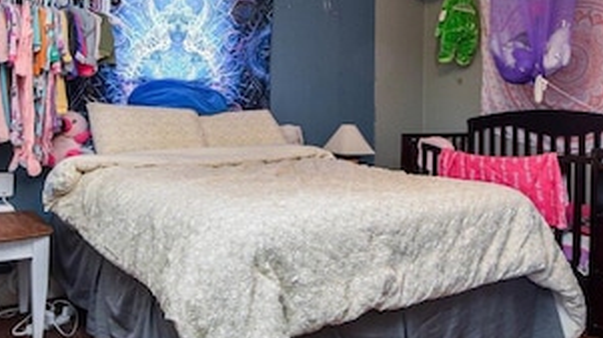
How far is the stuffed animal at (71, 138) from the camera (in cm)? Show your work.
Endpoints: (79, 112), (49, 165)
Actual size ≈ 33.0 cm
Size in the image = √((79 − 49)² + (165 − 112)²) = 61 px
Focal length ≈ 580 px
Depth = focal length × actual size / size in the image = 580 × 33.0 / 61 = 313.8 cm
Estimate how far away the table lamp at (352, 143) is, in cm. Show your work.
Endpoints: (324, 147), (372, 147)
Actual size ≈ 32.8 cm
Size in the image = 372 − 324 = 48 px
Depth = focal length × actual size / size in the image = 580 × 32.8 / 48 = 396.3 cm
